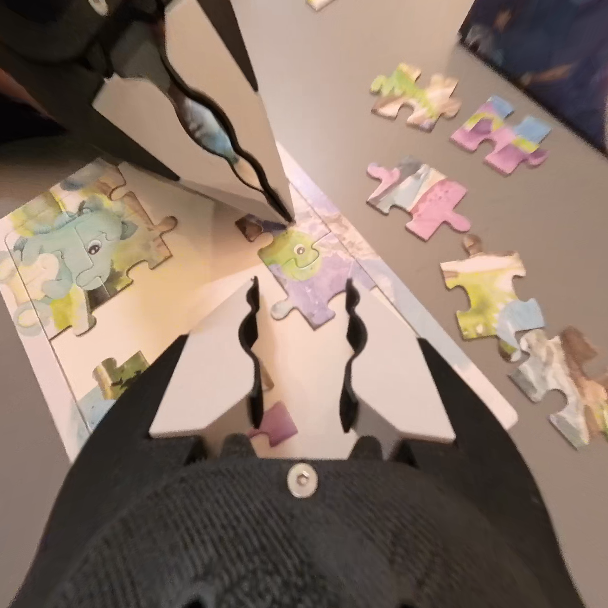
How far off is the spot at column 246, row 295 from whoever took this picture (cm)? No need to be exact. 11 centimetres.
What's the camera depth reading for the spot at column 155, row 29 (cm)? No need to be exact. 12 centimetres.
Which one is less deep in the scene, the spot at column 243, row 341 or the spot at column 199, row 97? The spot at column 243, row 341.
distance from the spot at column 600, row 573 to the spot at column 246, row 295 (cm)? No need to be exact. 21 centimetres.
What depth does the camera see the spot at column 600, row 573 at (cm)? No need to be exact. 12 centimetres.
